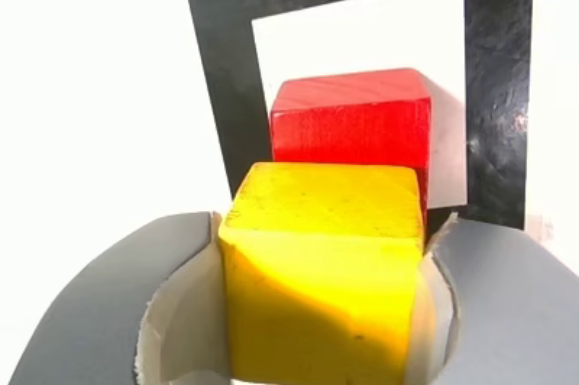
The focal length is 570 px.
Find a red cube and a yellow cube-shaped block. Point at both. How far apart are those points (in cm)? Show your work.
Red cube: at (366, 116), depth ≈ 13.5 cm
Yellow cube-shaped block: at (322, 239), depth ≈ 10.6 cm
Difference in the image plane ≈ 3.5 cm
Depth difference = 13.5 − 10.6 = 2.9 cm
Straight-line distance = √(difference in the image plane² + depth difference²) = √(3.5² + 2.9²) = 4.5 cm
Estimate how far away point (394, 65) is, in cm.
17.0
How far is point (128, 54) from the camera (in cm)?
18.2
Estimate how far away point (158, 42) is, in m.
0.179
